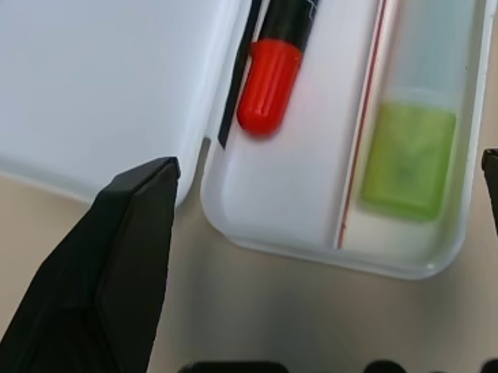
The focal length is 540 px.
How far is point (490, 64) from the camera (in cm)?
18.9
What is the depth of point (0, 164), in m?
0.129
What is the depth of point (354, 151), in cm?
18.3
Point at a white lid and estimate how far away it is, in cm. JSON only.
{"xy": [60, 68], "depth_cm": 14.4}
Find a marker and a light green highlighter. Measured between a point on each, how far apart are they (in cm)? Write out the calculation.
Marker: at (280, 45), depth ≈ 18.4 cm
Light green highlighter: at (422, 93), depth ≈ 17.9 cm
Offset across the image ≈ 5.0 cm
Depth offset = 18.4 − 17.9 = 0.5 cm
Straight-line distance = √(offset across the image² + depth offset²) = √(5.0² + 0.5²) = 5.0 cm
